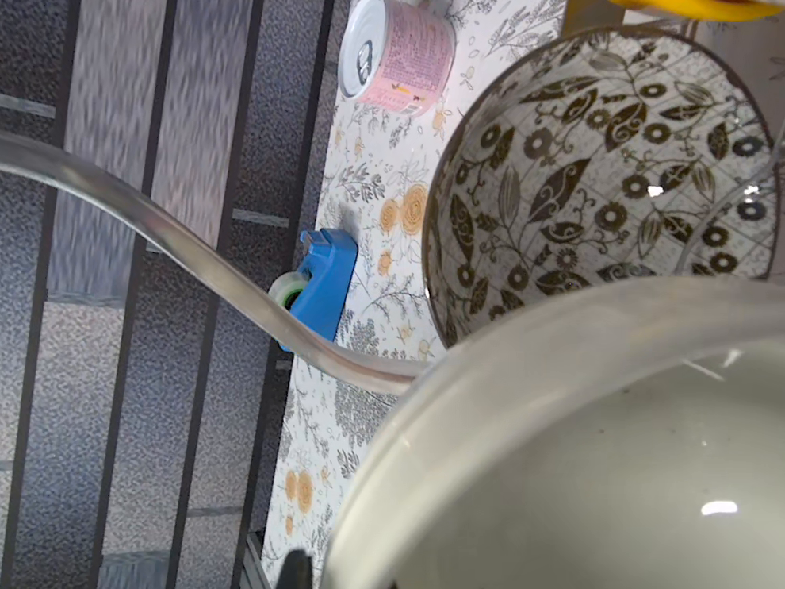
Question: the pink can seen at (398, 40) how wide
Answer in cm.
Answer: 9.3 cm

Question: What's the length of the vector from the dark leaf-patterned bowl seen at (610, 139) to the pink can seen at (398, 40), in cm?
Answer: 22.2 cm

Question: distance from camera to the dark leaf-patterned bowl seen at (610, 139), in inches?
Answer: 7.8 in

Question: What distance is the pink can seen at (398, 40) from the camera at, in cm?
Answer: 38.3 cm

